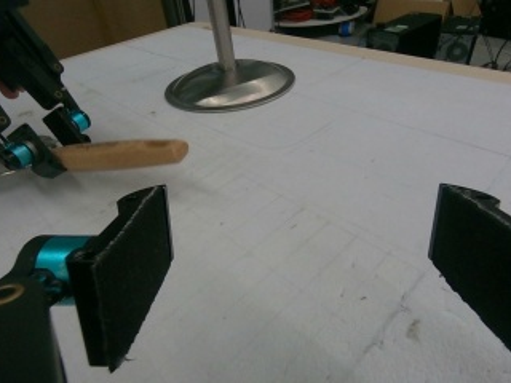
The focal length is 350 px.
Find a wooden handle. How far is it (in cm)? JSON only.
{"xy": [139, 153], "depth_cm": 22.3}
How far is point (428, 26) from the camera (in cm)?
162.9
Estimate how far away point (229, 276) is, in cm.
18.4
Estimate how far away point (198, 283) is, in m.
0.182
